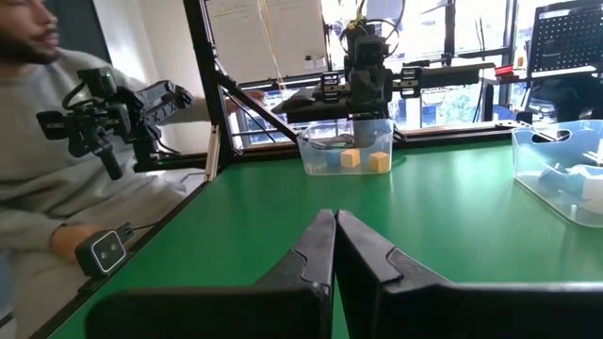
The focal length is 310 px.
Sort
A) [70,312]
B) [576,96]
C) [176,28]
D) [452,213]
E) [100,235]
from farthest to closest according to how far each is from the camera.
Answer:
[176,28] > [576,96] > [452,213] > [100,235] > [70,312]

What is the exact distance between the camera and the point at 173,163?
0.865m

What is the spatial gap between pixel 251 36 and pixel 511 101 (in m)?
2.610

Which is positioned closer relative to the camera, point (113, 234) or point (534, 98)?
point (113, 234)

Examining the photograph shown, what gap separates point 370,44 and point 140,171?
71.0 cm

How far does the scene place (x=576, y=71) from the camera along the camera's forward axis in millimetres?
2020

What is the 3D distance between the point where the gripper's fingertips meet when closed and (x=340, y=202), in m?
0.431

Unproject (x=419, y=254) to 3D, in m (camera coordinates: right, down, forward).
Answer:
(0.136, 0.102, 0.376)

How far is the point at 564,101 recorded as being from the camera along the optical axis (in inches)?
94.60

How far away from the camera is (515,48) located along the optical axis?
7.904 ft

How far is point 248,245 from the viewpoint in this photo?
444 millimetres

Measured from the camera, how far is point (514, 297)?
36 mm

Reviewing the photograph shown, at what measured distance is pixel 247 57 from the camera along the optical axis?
305.1 centimetres

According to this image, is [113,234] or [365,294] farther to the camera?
[113,234]

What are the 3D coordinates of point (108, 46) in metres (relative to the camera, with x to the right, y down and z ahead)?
(-1.634, -1.019, 2.498)

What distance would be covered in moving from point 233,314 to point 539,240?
0.450 m

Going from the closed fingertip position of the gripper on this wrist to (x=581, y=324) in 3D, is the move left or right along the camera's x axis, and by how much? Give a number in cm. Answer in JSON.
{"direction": "right", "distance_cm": 2.3}

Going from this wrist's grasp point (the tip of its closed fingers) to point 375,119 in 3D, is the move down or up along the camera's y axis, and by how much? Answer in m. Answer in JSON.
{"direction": "up", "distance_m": 0.122}

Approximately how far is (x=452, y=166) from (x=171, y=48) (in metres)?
3.180

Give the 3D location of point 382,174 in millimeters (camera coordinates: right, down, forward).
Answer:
(151, 7, 628)

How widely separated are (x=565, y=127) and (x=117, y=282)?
74.1cm

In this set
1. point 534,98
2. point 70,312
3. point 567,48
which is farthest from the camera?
point 534,98

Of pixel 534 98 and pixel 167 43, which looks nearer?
pixel 534 98

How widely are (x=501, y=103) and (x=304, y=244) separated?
11.611 feet

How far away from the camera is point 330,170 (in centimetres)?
65.8

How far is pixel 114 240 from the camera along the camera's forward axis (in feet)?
1.387

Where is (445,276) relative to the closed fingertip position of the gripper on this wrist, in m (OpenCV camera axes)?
(0.139, 0.097, 0.227)
